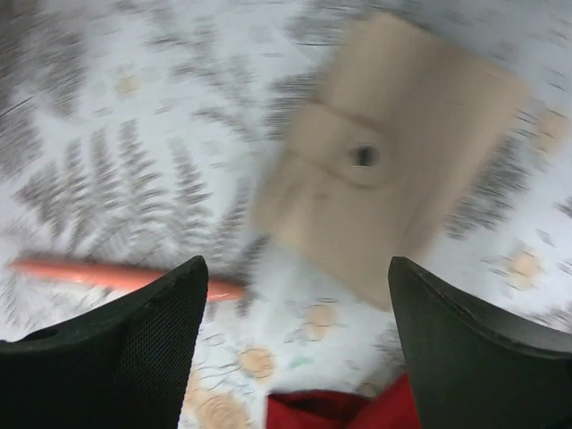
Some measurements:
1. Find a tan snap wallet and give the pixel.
column 388, row 192
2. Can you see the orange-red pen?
yes
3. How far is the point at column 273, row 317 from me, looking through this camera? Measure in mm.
~195 millimeters
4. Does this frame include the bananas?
no
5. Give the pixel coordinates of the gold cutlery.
This photo doesn't show any gold cutlery.
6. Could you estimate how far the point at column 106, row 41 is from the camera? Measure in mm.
~208 millimeters
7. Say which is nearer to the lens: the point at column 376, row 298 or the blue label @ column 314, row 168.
I can't see the blue label here.
